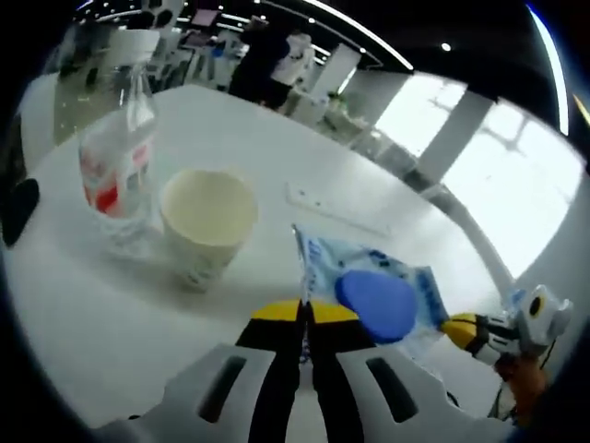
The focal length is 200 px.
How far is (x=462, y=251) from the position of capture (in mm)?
794

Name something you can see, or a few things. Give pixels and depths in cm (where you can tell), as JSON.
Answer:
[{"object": "clear bag", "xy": [321, 269]}, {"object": "water bottle", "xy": [115, 157]}, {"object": "white table", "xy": [111, 324]}, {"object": "paper cup", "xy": [206, 220], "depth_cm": 11.5}]

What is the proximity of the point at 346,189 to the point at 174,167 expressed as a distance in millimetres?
375

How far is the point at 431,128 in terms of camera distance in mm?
2504

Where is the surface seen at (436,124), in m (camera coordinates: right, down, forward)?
(2.212, -1.527, 2.423)

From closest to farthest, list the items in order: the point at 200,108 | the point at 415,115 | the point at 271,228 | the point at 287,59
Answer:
the point at 271,228 < the point at 200,108 < the point at 287,59 < the point at 415,115

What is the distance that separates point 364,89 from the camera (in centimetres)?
442.5

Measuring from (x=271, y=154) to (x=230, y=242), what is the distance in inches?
13.11

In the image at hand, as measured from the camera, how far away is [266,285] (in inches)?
7.28

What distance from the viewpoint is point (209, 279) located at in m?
0.14

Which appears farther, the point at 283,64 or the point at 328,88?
the point at 328,88

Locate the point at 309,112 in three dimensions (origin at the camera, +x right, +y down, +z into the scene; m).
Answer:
(0.091, -1.520, 2.577)

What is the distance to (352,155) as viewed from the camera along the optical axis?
814 millimetres

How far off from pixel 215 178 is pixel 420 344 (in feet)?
0.81

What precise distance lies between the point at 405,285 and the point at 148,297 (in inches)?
9.86

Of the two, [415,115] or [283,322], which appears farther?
[415,115]

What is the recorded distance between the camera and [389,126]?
3436 millimetres

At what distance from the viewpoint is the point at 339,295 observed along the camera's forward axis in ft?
0.48
